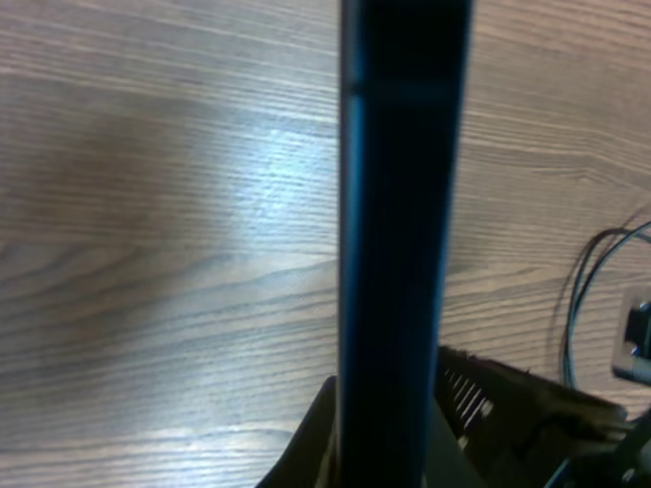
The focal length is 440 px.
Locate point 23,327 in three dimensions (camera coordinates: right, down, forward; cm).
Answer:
(-17.1, 4.7, 26.2)

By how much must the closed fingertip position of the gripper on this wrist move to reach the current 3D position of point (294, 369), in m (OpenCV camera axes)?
(-0.027, 0.055, 0.219)

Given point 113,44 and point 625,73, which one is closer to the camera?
point 113,44

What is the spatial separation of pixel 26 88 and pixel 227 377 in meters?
0.20

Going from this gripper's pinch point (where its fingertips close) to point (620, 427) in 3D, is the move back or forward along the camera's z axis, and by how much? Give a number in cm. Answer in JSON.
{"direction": "forward", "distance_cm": 8.4}

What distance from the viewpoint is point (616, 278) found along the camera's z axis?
399mm

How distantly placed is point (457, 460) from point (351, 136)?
0.05 meters

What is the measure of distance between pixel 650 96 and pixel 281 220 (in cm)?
35.9

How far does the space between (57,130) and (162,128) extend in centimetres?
5.4

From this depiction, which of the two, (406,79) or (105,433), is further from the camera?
(105,433)

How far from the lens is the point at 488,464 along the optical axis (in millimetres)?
174

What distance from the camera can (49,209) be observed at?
0.26 m

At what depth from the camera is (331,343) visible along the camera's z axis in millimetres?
320

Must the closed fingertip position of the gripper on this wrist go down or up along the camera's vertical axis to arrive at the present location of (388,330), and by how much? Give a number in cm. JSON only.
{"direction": "up", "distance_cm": 2.4}

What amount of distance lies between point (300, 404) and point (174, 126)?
0.20 metres

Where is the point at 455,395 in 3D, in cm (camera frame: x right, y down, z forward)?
(6.3, 7.4, 21.0)

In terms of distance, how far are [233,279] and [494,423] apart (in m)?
0.18

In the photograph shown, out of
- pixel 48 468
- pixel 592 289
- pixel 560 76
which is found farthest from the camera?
pixel 592 289

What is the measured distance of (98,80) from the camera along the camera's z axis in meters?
0.26

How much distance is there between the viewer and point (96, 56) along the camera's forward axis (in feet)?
0.83

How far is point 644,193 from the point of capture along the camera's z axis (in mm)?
394

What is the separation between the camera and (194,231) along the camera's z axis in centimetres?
28.2

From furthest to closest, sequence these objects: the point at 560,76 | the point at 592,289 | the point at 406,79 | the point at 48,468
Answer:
the point at 592,289
the point at 560,76
the point at 48,468
the point at 406,79

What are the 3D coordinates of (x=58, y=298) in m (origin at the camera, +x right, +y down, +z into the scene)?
(-0.153, 0.032, 0.265)

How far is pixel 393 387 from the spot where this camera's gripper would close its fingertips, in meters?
0.04

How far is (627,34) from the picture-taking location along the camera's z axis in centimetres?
36.3

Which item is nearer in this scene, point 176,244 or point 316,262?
point 176,244
